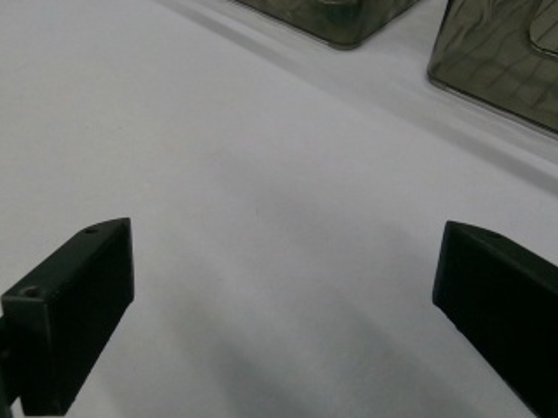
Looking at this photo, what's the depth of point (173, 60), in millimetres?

Its depth is about 214 mm.

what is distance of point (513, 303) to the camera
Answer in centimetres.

It's 7.6 cm away.

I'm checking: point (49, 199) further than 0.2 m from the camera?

nope

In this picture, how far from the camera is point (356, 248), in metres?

Close to 0.139 m.

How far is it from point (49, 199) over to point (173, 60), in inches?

Just about 4.2 in.

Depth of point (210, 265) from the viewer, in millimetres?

It's 136 mm away.

